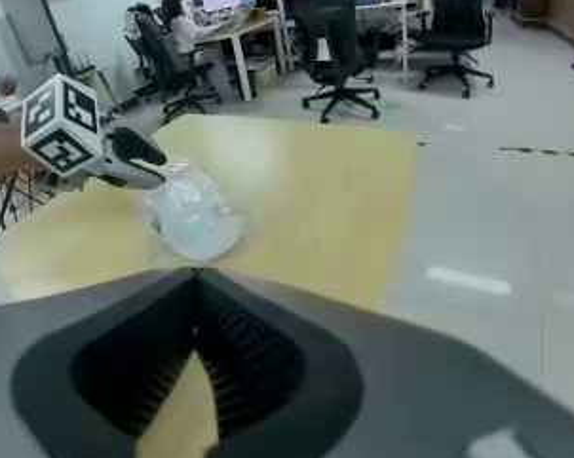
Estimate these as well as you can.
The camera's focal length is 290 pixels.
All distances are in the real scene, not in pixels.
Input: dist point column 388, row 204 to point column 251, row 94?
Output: roughly 2.63 m
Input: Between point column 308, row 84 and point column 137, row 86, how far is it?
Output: I get 2.23 m.
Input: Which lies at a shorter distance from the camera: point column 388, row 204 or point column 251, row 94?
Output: Point column 388, row 204.
